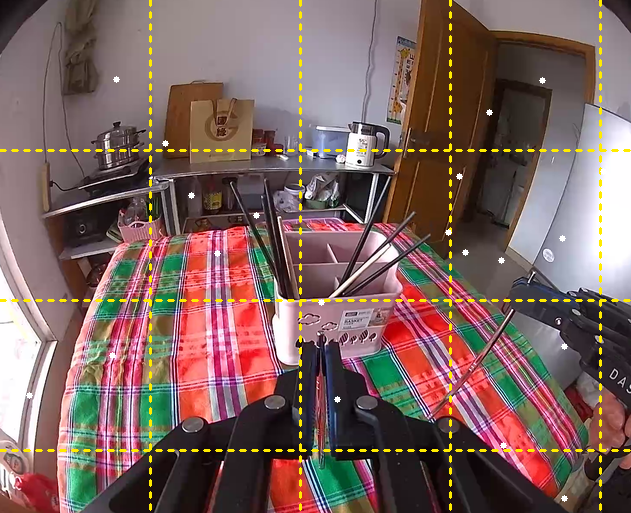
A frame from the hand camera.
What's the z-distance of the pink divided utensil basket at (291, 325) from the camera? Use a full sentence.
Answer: The pink divided utensil basket at (291, 325) is at a depth of 28.8 centimetres.
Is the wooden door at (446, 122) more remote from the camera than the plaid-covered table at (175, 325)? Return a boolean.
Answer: true
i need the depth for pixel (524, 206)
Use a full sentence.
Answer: From where the picture was taken, pixel (524, 206) is about 214.9 centimetres away.
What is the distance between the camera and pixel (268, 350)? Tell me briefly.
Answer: In camera coordinates, pixel (268, 350) has a depth of 33.2 centimetres.
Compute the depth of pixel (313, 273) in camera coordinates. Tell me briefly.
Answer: Measured from the camera, pixel (313, 273) is 30.8 centimetres away.
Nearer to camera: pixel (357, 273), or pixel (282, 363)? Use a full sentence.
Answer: In the comparison between pixel (357, 273) and pixel (282, 363), the closer to the camera is pixel (357, 273).
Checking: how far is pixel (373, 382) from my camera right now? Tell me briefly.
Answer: The depth at pixel (373, 382) is 30.4 centimetres.
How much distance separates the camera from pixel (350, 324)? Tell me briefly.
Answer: Judging by eye, pixel (350, 324) is 30.7 centimetres from the camera.
